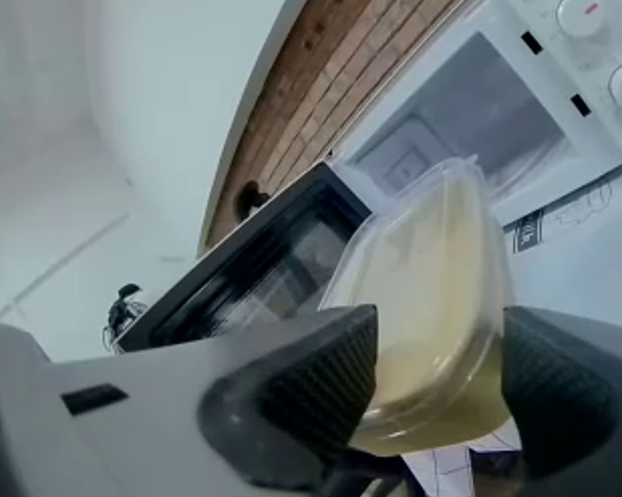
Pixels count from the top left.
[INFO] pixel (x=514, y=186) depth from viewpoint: 11.9 in.
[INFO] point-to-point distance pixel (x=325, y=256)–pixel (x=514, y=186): 10.8 in.
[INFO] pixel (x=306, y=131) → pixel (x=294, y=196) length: 30.9 in.
